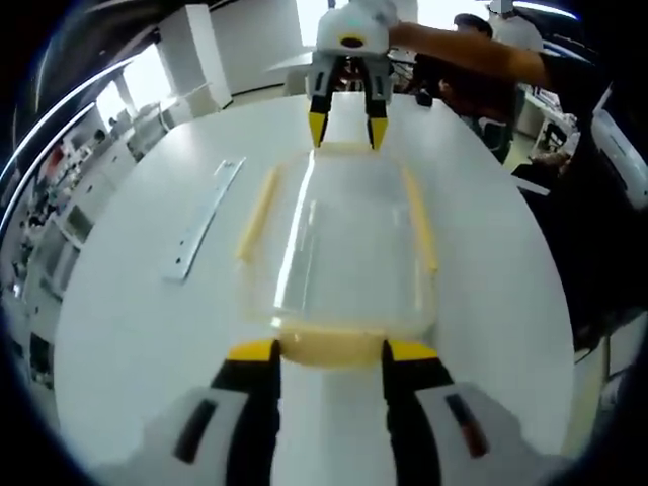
How far away does the point at x=231, y=88 sit from the point where this was shot? [cm] 349.2 cm
Work out how far the point at x=239, y=104 is from the camera's viewpoint. [cm] 316.6 cm
Am I right that the point at x=204, y=267 is closer to the camera than the point at x=212, y=191, or not? yep
